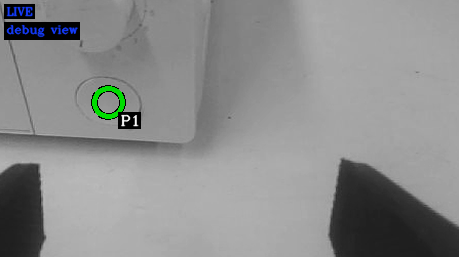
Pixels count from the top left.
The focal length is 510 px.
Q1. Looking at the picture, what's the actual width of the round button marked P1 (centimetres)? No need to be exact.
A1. 4 cm

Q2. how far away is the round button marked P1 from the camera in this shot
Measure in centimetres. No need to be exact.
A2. 28 cm

